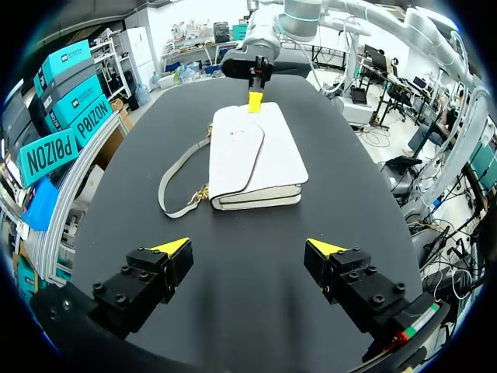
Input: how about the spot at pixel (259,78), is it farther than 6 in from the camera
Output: yes
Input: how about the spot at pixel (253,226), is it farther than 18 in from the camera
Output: no
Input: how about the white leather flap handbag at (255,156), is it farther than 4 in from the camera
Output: yes
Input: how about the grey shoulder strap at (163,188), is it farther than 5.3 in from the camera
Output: yes
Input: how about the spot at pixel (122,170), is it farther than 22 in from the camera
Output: no
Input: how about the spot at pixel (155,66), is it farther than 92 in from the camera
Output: yes
